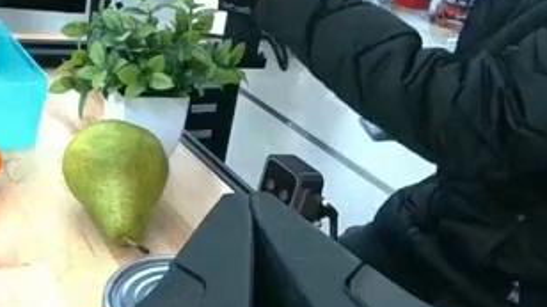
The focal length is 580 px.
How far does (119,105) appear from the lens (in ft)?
1.588

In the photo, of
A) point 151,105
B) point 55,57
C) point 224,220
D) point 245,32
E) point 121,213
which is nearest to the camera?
point 224,220

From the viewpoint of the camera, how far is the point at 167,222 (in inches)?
17.64

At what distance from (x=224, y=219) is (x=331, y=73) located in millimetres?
423

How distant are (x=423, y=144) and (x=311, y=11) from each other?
0.146 m

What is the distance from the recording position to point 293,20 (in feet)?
1.634

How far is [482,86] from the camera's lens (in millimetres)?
467

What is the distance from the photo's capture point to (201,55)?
49.3 centimetres

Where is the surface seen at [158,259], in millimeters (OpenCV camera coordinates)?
(-67, 62, 332)

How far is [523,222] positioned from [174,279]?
20.56 inches

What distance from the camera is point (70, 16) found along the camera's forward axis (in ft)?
3.121

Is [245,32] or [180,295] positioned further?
[245,32]

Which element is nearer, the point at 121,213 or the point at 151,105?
the point at 121,213

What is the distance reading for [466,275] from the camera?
1.885ft

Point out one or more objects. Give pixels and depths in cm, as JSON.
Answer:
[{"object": "person", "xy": [512, 55], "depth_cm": 47.3}]

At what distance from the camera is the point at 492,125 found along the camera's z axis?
0.465 meters

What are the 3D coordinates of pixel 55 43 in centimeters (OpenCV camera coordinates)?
(-30.8, -15.5, 77.2)

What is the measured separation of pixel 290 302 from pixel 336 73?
0.438 meters
